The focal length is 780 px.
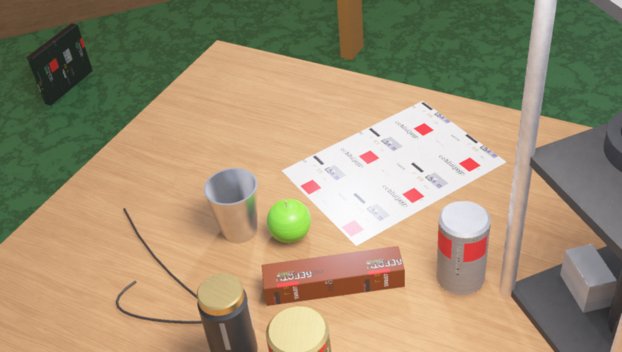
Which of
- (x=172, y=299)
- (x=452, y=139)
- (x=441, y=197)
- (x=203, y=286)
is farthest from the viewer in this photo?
(x=452, y=139)

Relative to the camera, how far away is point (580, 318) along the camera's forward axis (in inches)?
39.32

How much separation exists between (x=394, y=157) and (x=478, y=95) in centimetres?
171.0

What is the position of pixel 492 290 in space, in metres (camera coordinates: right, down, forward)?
(0.248, 0.156, 1.060)

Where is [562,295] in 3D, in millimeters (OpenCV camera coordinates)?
(333, 158, 1028)

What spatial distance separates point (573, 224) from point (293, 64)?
62.6cm

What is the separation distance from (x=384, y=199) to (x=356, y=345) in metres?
0.274

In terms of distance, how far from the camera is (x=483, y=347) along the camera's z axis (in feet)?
3.262

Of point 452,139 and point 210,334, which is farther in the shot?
point 452,139

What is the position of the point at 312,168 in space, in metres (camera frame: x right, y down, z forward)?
(0.002, -0.013, 1.275)

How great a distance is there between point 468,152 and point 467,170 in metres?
0.043

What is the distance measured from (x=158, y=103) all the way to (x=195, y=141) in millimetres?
143

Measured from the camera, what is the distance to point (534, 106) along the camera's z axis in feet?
2.734

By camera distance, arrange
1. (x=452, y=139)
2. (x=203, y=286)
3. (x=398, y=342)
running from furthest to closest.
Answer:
(x=452, y=139)
(x=398, y=342)
(x=203, y=286)

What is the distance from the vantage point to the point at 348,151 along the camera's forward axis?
129.9 centimetres

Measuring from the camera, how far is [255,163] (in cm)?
129.6

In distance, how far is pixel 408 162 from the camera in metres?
1.267

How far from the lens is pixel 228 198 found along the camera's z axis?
3.859ft

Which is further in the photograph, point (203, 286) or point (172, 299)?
point (172, 299)

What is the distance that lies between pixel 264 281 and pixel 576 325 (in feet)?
1.344

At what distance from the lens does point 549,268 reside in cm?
108.1

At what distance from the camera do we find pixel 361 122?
4.439 feet
